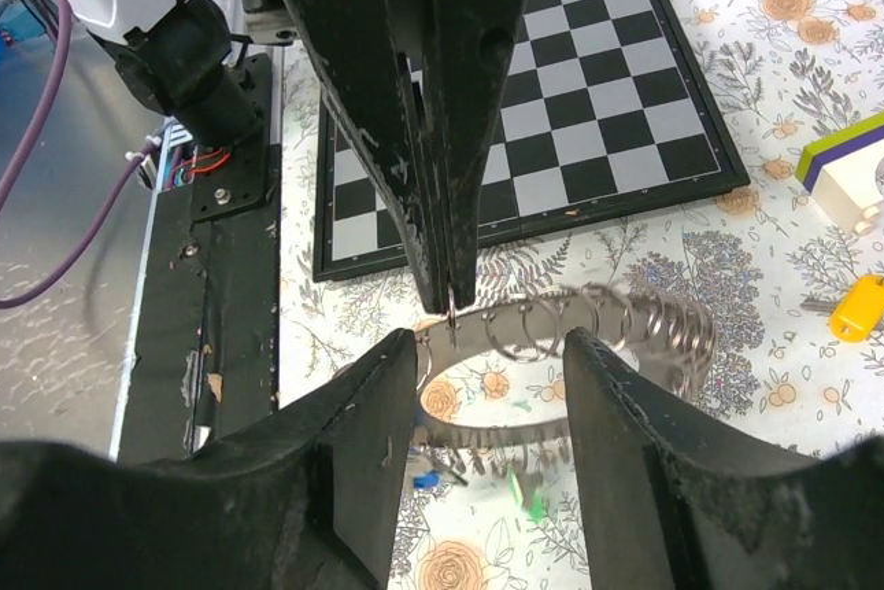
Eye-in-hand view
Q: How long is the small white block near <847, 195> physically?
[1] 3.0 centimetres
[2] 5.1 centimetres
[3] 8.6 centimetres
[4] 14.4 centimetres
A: 2
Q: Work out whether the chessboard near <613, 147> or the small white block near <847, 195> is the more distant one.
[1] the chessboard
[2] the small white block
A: 1
